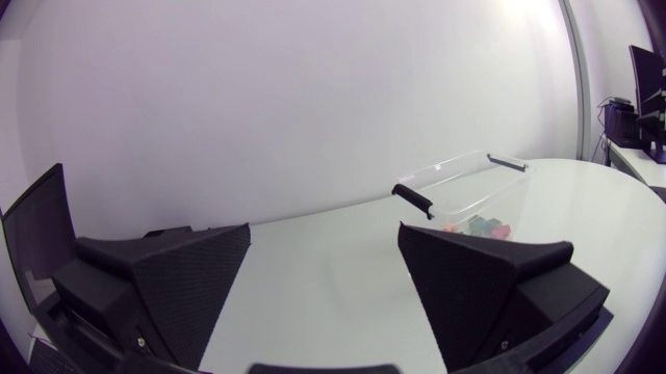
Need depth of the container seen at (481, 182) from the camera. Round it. The container seen at (481, 182) sits about 50 cm away.
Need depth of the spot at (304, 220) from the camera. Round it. The spot at (304, 220) sits about 75 cm away.
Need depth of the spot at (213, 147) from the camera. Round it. The spot at (213, 147) sits about 71 cm away.
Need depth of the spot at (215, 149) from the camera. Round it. The spot at (215, 149) sits about 71 cm away.
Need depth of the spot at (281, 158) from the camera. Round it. The spot at (281, 158) sits about 73 cm away.
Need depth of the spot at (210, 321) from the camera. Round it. The spot at (210, 321) sits about 6 cm away.
